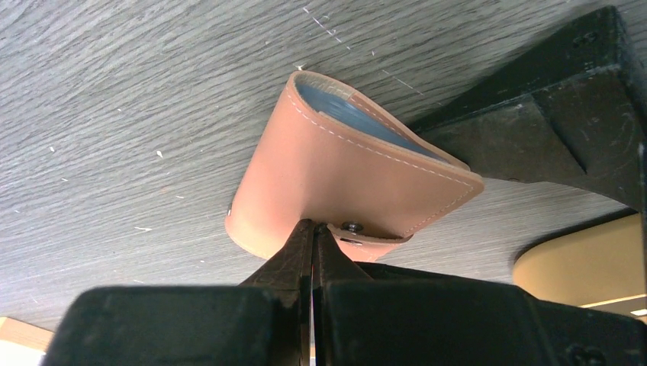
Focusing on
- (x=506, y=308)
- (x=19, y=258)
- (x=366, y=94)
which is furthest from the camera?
(x=19, y=258)

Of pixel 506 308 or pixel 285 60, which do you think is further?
pixel 285 60

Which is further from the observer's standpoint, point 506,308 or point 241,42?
point 241,42

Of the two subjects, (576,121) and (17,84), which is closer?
(576,121)

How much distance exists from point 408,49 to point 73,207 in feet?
0.647

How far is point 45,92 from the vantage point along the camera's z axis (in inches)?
4.92

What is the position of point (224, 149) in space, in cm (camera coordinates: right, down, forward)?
(-4.2, -1.7, 14.7)

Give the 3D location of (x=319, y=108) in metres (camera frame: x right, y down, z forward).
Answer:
(0.000, -0.026, 0.111)

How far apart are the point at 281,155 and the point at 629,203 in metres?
0.132

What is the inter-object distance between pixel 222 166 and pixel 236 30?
0.225 ft

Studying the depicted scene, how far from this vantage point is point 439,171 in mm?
108

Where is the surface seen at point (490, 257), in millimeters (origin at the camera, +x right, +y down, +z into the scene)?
(115, 47, 221)

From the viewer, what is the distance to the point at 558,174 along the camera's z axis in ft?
0.390

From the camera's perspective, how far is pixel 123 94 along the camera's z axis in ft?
0.411

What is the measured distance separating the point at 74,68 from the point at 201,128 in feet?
0.155

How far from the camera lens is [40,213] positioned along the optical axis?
0.195 m

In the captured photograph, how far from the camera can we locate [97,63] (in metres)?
0.115

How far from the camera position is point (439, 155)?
0.408ft

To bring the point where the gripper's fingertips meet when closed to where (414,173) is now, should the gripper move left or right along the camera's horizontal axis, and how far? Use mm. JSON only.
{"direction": "right", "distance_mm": 35}

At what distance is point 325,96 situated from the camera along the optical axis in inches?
4.51

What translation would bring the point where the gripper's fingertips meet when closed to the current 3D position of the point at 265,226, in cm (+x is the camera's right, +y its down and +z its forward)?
(-2.2, 0.0, 0.5)

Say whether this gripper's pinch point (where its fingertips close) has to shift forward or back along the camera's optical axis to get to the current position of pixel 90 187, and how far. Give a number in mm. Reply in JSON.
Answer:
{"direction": "forward", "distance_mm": 23}

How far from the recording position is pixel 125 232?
0.210 metres

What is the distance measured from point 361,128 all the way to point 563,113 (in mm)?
60

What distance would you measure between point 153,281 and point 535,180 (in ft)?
0.911

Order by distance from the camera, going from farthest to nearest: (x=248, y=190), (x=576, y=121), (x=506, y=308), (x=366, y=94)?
(x=248, y=190)
(x=366, y=94)
(x=576, y=121)
(x=506, y=308)

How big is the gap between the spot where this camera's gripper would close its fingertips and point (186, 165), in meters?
0.067
